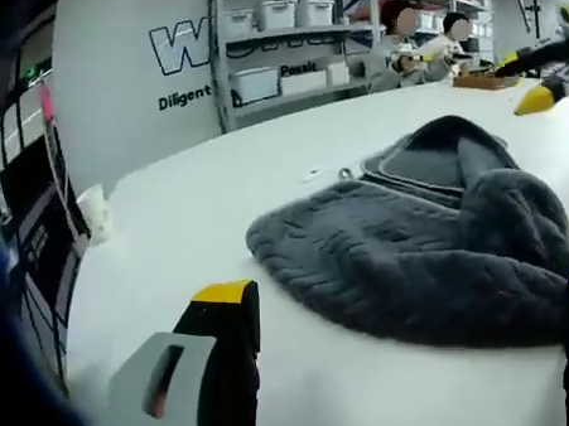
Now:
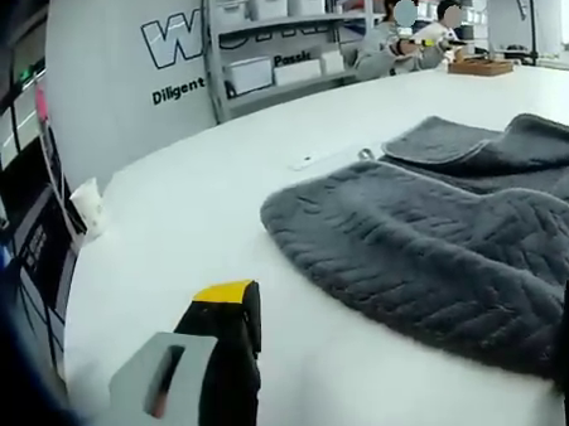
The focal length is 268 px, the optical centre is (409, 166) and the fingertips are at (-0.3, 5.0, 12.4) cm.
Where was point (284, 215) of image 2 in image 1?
[271, 240]
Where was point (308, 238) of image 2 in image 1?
[296, 263]
